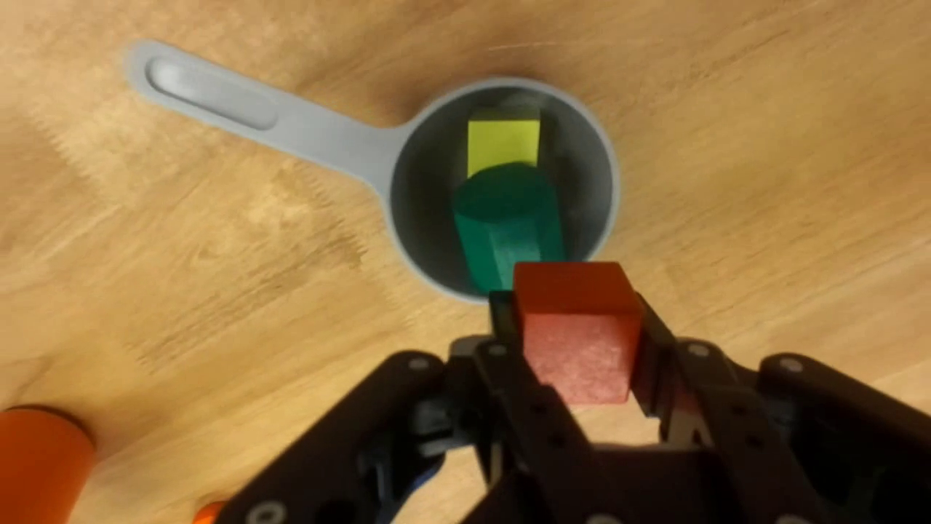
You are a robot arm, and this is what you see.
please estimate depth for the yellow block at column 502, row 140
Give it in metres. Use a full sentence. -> From the viewpoint of this photo, the yellow block at column 502, row 140 is 0.20 m away.
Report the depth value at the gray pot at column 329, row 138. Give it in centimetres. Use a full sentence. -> The gray pot at column 329, row 138 appears at a camera distance of 18 cm.
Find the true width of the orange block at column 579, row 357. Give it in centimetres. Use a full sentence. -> The orange block at column 579, row 357 is roughly 3 cm across.
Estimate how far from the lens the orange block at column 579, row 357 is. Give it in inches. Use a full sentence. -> In this image, the depth of the orange block at column 579, row 357 is roughly 6 in.
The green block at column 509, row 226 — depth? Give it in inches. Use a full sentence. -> From where the picture was taken, the green block at column 509, row 226 is about 7 in away.
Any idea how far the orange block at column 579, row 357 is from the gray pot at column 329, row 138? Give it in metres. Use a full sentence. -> The vector from the orange block at column 579, row 357 to the gray pot at column 329, row 138 has a length of 0.11 m.
